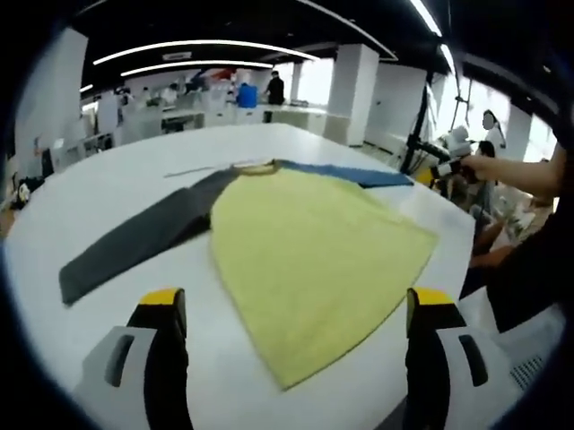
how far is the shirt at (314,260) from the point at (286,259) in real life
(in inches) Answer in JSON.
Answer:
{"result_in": 1.4}
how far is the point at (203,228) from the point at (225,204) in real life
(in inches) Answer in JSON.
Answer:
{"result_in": 2.5}
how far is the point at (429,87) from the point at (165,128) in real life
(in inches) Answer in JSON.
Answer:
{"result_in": 174.3}
